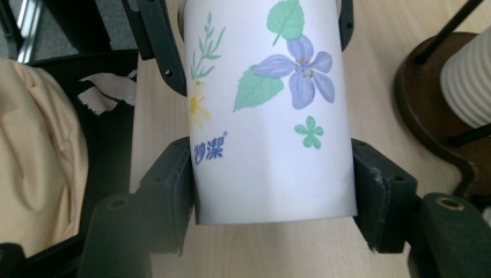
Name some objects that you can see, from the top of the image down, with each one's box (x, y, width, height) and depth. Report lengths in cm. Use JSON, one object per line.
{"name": "white ribbed cup", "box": [440, 28, 51, 101], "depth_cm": 15.6}
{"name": "black chair", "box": [28, 50, 110, 227], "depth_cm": 26.4}
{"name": "beige cloth", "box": [0, 57, 88, 199], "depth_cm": 20.1}

